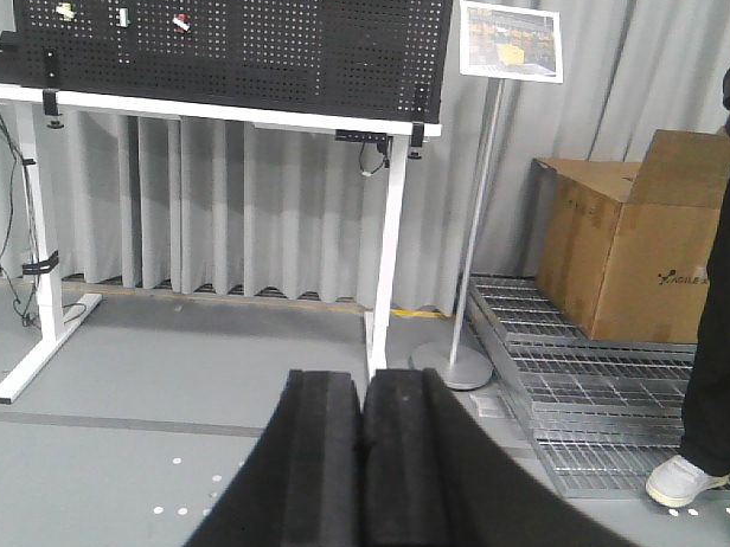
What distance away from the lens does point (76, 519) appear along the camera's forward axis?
1.293m

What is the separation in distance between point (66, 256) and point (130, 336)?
560 millimetres

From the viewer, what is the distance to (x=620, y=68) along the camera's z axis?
88.49 inches

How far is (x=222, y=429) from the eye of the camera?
1620 mm

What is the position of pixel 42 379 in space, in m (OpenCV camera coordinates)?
(-0.951, 0.312, 1.753)

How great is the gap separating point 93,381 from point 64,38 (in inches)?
38.10

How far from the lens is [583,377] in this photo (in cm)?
177.2

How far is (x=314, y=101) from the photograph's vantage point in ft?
4.711

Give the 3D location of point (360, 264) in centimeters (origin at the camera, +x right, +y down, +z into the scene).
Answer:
(-1.6, -3.5, 230.7)

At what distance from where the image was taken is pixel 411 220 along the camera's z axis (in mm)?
2274

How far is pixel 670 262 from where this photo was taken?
179.6 centimetres

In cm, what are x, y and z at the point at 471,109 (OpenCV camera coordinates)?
(39.1, -60.5, 215.1)

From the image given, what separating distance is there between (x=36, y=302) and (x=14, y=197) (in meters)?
0.406

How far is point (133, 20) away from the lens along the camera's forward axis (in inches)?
52.78

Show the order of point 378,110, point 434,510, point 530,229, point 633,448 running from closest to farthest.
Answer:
point 434,510
point 378,110
point 633,448
point 530,229

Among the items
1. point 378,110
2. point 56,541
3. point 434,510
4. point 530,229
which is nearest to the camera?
point 434,510

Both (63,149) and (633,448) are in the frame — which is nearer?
(633,448)

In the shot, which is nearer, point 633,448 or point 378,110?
point 378,110

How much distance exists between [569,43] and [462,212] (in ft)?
2.434

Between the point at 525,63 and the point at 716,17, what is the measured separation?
3.627ft

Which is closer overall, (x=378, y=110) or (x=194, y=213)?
(x=378, y=110)

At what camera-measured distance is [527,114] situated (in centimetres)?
227.8

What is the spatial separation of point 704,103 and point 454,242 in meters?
1.127
